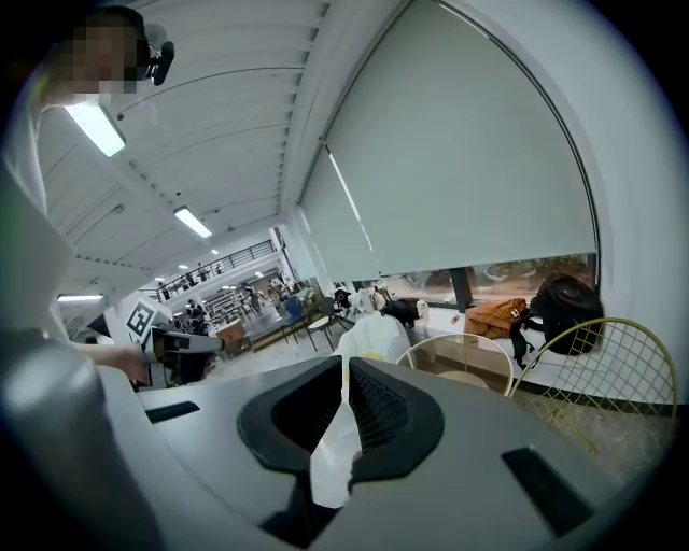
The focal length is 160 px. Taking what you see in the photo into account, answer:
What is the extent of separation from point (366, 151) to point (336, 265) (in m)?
1.82

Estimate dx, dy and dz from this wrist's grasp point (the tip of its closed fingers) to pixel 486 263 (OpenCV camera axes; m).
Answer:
(0.825, -0.144, 0.686)

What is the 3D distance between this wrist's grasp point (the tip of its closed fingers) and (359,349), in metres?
1.58

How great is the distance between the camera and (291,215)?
333.1 centimetres

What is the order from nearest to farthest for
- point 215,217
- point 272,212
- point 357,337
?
point 357,337 < point 215,217 < point 272,212

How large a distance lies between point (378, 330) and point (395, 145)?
1.47 m

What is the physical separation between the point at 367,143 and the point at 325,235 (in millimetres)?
1643

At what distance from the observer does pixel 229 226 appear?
270.8 centimetres

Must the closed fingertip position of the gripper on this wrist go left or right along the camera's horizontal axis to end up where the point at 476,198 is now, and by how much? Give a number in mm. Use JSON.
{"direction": "right", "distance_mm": 712}

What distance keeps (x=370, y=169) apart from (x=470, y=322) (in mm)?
1437

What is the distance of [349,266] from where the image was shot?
7.760 ft

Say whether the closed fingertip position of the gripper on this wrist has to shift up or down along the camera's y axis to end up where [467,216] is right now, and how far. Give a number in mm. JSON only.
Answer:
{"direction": "up", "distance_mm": 413}

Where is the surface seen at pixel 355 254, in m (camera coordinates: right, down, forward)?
(0.102, -0.309, 2.088)

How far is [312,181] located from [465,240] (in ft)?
7.54

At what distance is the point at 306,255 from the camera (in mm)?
3489

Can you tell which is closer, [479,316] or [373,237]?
[479,316]

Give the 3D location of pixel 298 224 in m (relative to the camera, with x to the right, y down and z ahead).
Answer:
(-1.025, -1.127, 3.221)

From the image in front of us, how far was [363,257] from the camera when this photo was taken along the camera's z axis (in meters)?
1.96

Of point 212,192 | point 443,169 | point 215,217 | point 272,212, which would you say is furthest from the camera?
point 272,212

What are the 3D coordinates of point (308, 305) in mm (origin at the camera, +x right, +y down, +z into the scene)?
(-781, 530, 3143)

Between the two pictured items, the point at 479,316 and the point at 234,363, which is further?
the point at 234,363

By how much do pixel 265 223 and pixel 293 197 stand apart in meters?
1.31

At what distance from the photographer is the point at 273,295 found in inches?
174.56

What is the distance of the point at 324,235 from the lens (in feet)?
8.84

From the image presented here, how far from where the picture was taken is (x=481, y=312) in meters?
0.84

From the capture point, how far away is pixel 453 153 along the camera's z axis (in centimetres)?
68.5
